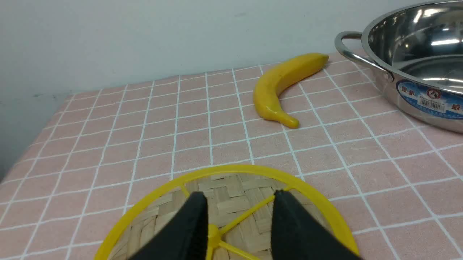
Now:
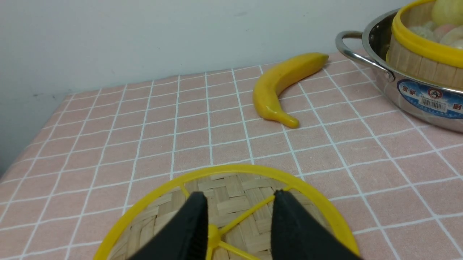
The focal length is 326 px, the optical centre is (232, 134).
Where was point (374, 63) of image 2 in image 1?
[373, 64]
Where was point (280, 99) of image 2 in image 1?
[280, 99]
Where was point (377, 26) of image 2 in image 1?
[376, 27]
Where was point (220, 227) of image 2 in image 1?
[220, 227]
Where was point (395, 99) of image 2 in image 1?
[394, 100]
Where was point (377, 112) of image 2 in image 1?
[377, 112]
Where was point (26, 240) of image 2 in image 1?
[27, 240]
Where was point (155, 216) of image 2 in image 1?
[156, 216]
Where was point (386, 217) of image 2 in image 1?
[386, 217]
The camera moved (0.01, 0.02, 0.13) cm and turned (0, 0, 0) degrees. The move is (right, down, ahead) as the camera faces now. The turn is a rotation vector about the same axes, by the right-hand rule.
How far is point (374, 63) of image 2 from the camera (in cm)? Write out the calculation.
Same point in image 1: (373, 64)
Lens distortion: small
With the camera's turn undone = (373, 64) rotated by (0, 0, 0) degrees = (373, 64)
Disparity in x = 373 - 374 = -1 px, too small to triangulate
Depth by eye ≈ 36.9 cm
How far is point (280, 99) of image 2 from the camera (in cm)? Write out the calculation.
Same point in image 1: (280, 99)
Lens distortion: small
With the camera's turn undone = (280, 99) rotated by (0, 0, 0) degrees = (280, 99)
Disparity in x = 280 - 280 = 0 px, too small to triangulate
Depth by eye ≈ 47.1 cm
